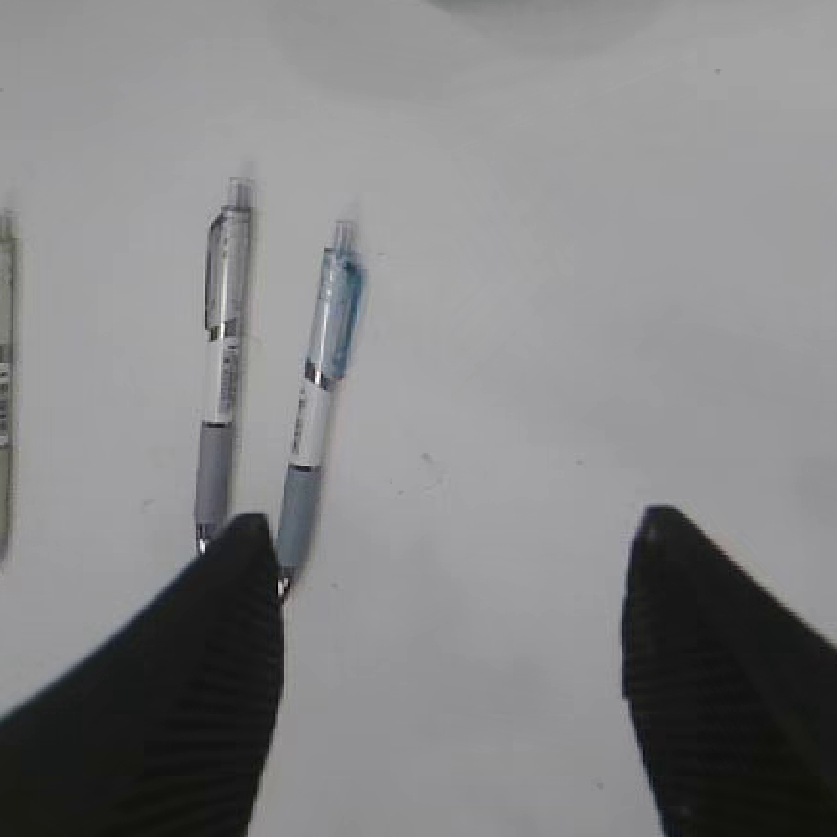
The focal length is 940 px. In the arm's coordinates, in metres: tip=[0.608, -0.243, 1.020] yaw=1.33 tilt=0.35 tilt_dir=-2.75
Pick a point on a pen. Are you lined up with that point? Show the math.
Pen: pixel (338, 298)
Going straight down, the gripper lands at: (566, 316)
Offset right in the image ≈ -0.085 m
Offset up in the image ≈ 0.006 m
Image right, in the arm's axes = (cos(yaw), sin(yaw)) = (cos(1.33), sin(1.33)) = (0.238, 0.971)
Image up, in the arm's axes = (-sin(yaw), cos(yaw)) = (-0.971, 0.238)
Move = offset right × image right + offset up × image up = -0.085 × (0.238, 0.971) + 0.006 × (-0.971, 0.238) = (-0.026, -0.081) m
Target = tip + move = (0.608, -0.243) + (-0.026, -0.081) = (0.582, -0.324) m
Length of the move = √((-0.026)² + (-0.081)²) = 0.085 m
Lined up (within 0.02 m)? 0.085 ≥ 0.02, so no
